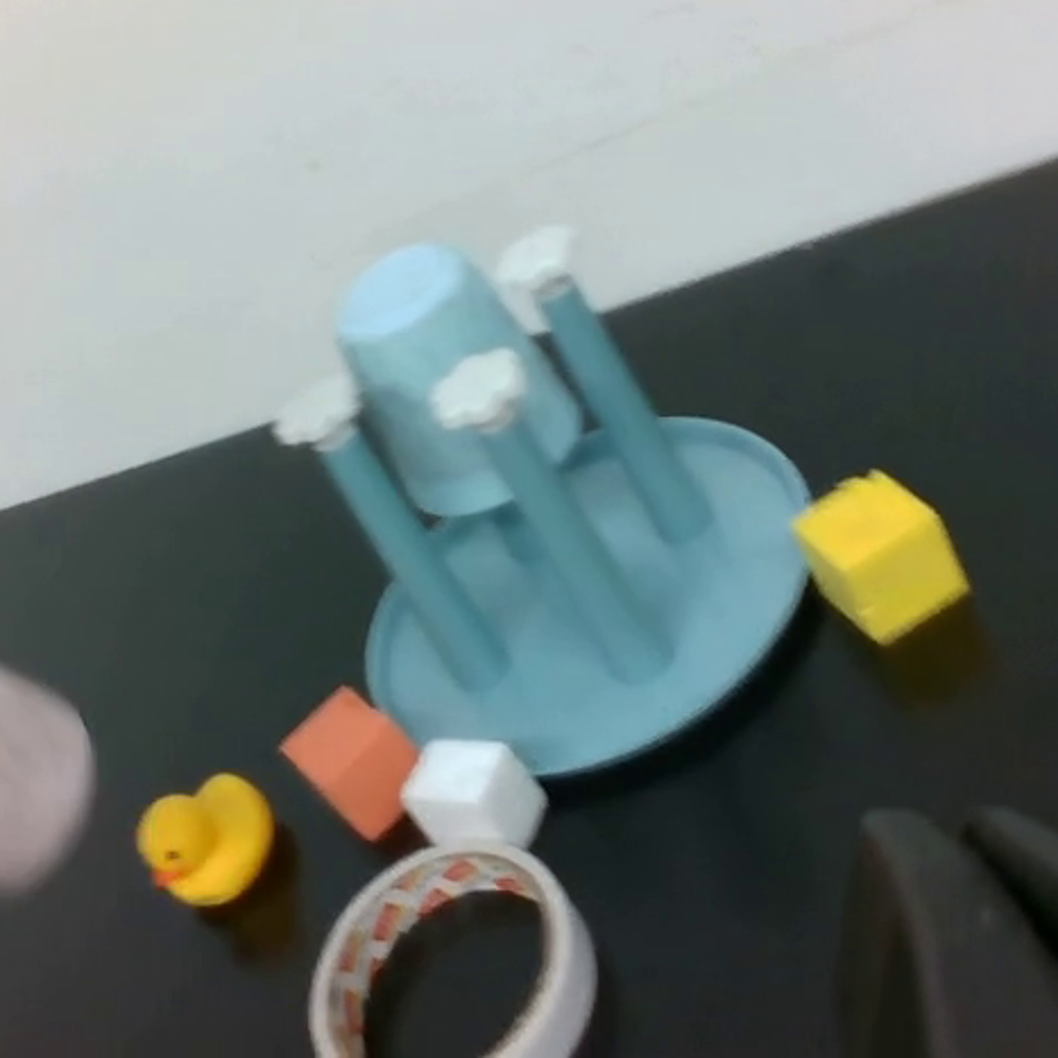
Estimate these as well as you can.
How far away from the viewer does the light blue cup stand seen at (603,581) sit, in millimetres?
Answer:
That's 405 mm.
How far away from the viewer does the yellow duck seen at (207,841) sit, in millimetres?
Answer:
That's 446 mm.
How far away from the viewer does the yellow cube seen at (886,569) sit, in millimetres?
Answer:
That's 381 mm.
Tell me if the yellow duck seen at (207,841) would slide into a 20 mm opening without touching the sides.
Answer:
no
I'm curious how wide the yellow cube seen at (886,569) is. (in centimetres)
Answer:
Around 3.9 cm, I'd say.
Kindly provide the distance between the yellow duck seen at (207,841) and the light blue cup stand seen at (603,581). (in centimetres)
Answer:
Straight line: 15.6 cm.
